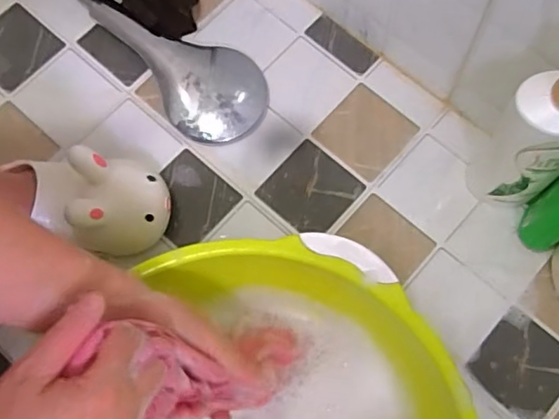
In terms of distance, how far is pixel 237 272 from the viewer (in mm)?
490

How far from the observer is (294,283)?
0.487 m

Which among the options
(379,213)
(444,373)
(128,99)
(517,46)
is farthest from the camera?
(128,99)

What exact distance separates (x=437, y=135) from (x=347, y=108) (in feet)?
0.370

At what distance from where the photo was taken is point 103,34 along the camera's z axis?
71.5 cm

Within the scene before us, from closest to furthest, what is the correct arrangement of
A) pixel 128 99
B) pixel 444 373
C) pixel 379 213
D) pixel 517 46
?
pixel 444 373 → pixel 517 46 → pixel 379 213 → pixel 128 99

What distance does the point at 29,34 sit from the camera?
73.6cm

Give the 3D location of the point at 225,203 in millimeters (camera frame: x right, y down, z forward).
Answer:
(-61, -5, 639)

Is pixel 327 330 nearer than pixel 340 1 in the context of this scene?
Yes

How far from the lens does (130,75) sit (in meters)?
0.697

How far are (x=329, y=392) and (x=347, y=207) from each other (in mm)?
212

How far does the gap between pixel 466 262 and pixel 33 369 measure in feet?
1.462

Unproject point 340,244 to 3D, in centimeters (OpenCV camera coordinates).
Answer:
(5.2, 3.0, 45.5)

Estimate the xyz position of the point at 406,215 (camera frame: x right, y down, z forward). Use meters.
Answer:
(0.145, 0.007, 0.616)

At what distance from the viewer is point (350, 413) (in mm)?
510

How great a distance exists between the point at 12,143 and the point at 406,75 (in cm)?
47.8

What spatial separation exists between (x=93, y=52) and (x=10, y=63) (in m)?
0.104

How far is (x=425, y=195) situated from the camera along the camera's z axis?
619mm

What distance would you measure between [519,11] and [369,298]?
0.287m

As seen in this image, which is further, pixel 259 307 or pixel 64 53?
pixel 64 53

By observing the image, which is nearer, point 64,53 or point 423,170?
point 423,170

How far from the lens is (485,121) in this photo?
605mm

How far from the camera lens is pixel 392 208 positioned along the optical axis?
0.620 metres
